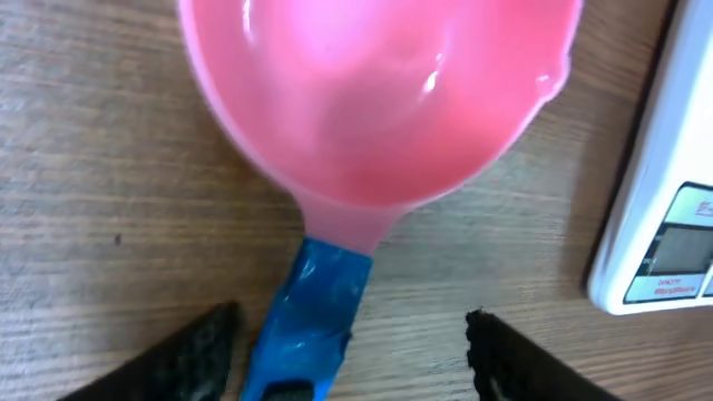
Operator: TCP to the pink scoop at [374, 95], side/vertical/depth components? Answer in a sentence.
Robot: 0.5 cm right, 5.6 cm up and 2.3 cm forward to get there.
Operator: Does reaching the scale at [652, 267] mean moving the hand left or right? Tell me briefly.
Robot: Easy: right.
Operator: How far must the end effector move forward until its tips are level with the scale? Answer in a sentence.
Robot: The scale is 5.3 cm ahead.
